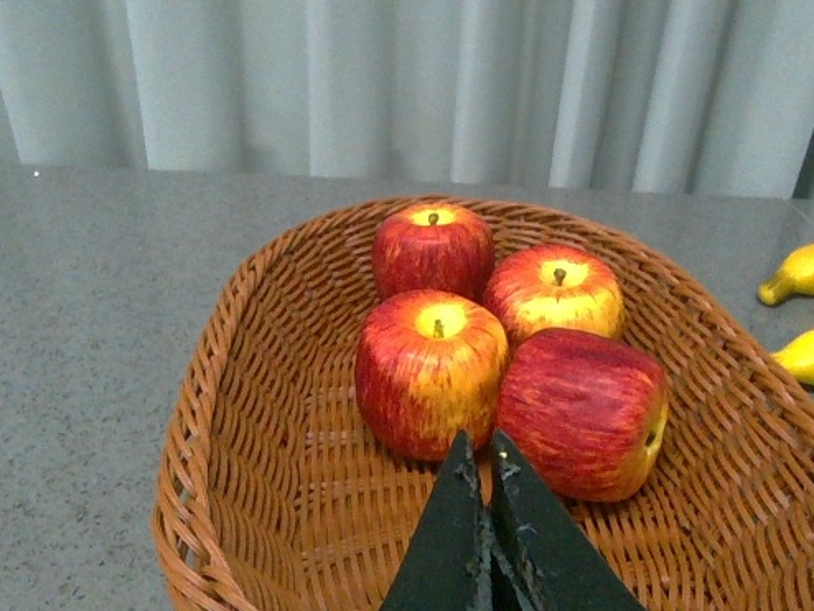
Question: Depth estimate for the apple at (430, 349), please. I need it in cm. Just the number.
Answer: 26.5

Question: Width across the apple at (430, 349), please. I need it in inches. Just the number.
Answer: 2.4

